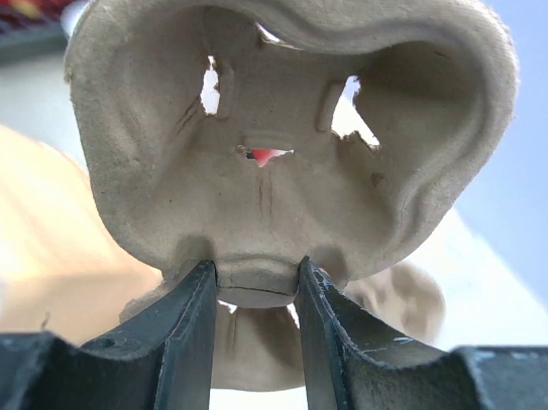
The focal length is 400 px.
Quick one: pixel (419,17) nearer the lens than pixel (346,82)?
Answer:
yes
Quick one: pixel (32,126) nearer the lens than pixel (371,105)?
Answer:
no
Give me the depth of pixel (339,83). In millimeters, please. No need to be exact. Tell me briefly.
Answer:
Relative to the camera, pixel (339,83) sits at a depth of 127mm.
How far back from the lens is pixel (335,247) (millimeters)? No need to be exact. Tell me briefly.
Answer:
The range from the camera to pixel (335,247) is 140mm.
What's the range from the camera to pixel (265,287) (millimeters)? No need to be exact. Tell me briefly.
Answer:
From the lens, pixel (265,287) is about 141mm away.
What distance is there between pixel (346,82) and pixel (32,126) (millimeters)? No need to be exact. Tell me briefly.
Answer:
The estimated distance from pixel (32,126) to pixel (346,82) is 589mm.
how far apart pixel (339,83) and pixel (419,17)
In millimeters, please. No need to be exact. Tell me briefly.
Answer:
From pixel (339,83) to pixel (419,17) it is 50mm.
